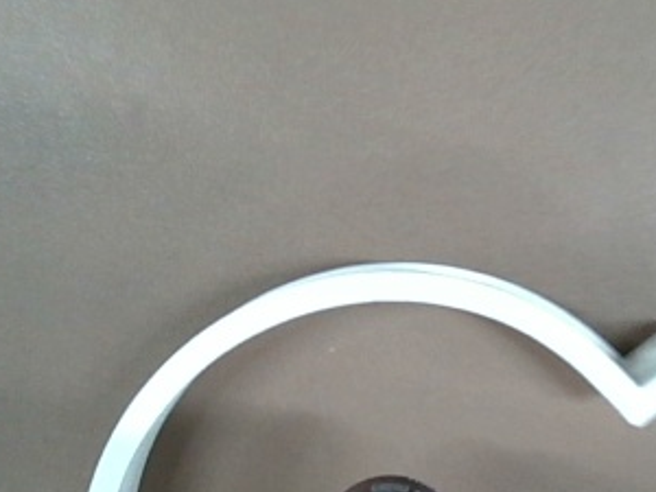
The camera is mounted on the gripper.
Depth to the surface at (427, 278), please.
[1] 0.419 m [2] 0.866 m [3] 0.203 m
3
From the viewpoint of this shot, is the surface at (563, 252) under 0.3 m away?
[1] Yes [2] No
1
